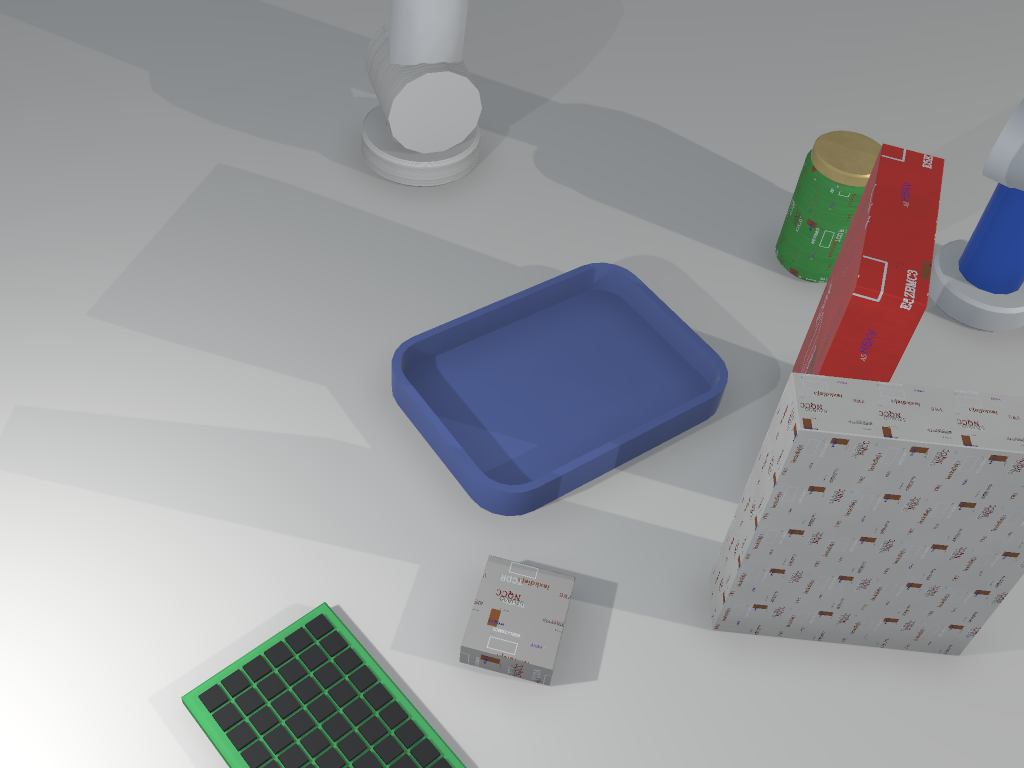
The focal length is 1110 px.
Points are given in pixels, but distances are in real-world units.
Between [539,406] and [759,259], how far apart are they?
0.34 meters

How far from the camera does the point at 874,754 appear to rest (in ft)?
2.81

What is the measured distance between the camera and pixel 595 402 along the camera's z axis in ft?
3.51

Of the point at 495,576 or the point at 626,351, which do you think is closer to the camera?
the point at 495,576

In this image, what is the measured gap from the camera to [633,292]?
1.15m

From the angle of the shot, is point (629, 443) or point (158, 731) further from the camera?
point (629, 443)

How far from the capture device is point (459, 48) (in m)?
1.19

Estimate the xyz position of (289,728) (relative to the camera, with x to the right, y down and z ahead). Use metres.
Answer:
(-0.164, 0.254, 0.818)

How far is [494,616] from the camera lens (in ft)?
2.88

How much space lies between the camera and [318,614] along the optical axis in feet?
2.90

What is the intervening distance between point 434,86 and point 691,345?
0.39 meters

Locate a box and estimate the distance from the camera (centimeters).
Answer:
(517, 620), 87.8 centimeters

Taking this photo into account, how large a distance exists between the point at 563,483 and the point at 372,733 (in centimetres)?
27.8

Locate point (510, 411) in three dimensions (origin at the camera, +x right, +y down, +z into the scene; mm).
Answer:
(-1, 26, 1055)

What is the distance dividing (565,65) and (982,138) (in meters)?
0.55

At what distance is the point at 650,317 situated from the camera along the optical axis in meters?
1.14

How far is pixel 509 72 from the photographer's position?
4.734ft

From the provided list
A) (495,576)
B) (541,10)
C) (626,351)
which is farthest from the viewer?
(541,10)
